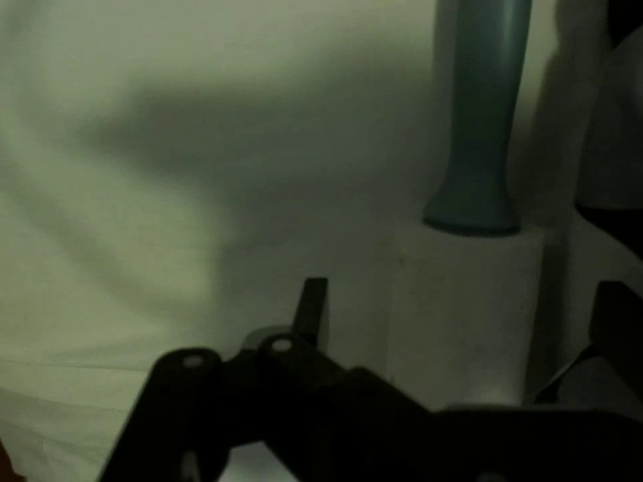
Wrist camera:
Distance of pixel (301, 245) from the lens, in cm? Roughly is fine. Spell it out.
Answer: Twenty-three centimetres
what depth is pixel (483, 358) at
(in cm) Roughly is fine. Spell it out.
Answer: Nineteen centimetres
What is the true 3D distance from pixel (386, 343) to pixel (301, 245), in cm? Roughly is fine. Spell it out.
Answer: Six centimetres
How far away does pixel (187, 129) sit from the point where this was shot, in cm? Roughly is fine. Spell it out.
Answer: Twenty-three centimetres
Camera-to-pixel (64, 93) range, in cm? Roughly is fine. Spell it out.
Answer: Twenty-four centimetres
How much distance separates the camera from pixel (386, 343), in cm? Roughly is fine. Spell it out.
Answer: Twenty-four centimetres
